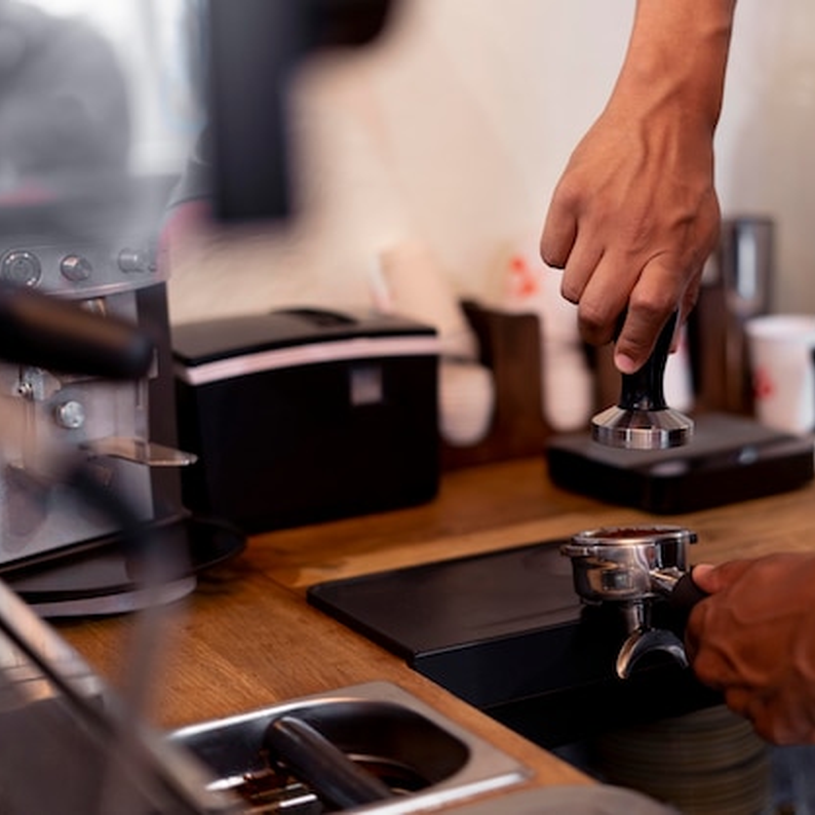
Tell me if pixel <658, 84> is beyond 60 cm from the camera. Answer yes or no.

yes

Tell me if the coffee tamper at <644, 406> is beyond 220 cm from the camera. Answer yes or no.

no

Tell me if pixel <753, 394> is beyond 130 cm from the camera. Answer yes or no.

yes

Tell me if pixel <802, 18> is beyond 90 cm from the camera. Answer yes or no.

yes

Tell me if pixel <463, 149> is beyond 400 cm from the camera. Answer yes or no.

no

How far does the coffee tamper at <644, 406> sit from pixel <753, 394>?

62.2 cm

